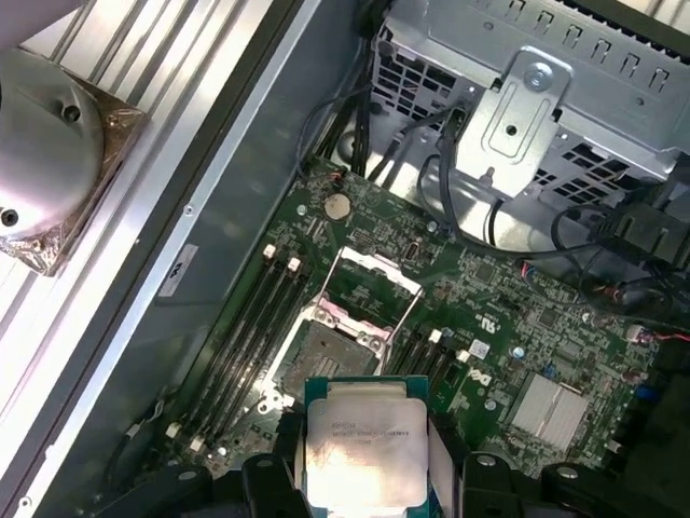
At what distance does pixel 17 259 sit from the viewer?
1.171 feet

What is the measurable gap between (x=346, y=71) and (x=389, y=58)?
5.9 centimetres

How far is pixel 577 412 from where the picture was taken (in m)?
0.309

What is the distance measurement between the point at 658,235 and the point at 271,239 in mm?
255

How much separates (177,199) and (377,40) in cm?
16.7

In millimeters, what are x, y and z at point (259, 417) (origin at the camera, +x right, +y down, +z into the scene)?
(-62, 115, 321)

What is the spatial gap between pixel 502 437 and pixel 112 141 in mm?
388

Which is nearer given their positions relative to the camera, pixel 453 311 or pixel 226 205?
pixel 226 205

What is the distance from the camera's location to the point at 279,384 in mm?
319

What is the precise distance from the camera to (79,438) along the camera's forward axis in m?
0.181

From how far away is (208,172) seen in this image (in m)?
0.183

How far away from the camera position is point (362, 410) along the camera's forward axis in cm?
15.2

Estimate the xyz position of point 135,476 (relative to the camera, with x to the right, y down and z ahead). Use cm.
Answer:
(-15.5, 15.9, 31.6)

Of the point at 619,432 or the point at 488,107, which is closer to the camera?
the point at 488,107

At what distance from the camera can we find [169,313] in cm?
23.6

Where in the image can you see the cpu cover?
(380,268)

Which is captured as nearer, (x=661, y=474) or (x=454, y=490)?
(x=454, y=490)

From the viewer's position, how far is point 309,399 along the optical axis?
154 millimetres
